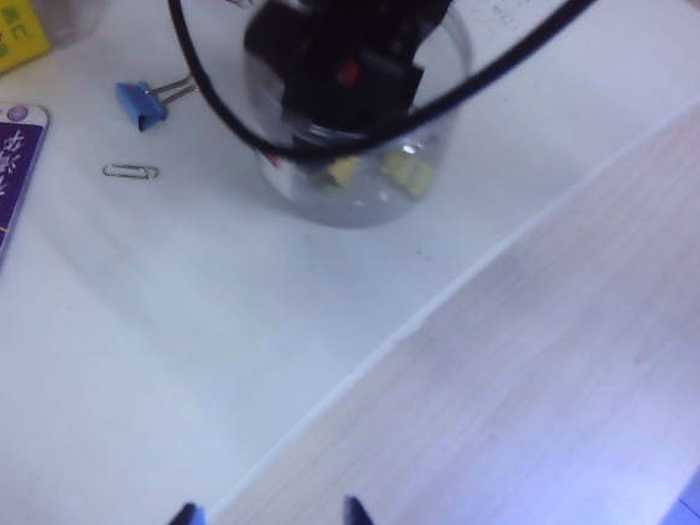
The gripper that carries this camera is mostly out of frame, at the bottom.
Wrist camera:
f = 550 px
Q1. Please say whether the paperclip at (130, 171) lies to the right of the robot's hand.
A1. No

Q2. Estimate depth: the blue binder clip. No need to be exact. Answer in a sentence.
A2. The distance from the camera to the blue binder clip is 293 mm.

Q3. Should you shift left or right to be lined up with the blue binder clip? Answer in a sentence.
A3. To line up with the blue binder clip, the gripper must shift left.

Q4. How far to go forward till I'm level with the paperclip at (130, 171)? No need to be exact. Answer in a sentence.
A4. The approach depth from the fingertips to the paperclip at (130, 171) is about 214 mm.

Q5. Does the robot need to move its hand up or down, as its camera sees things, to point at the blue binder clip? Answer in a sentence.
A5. In the wrist camera image, pointing straight at the blue binder clip requires the gripper to move up.

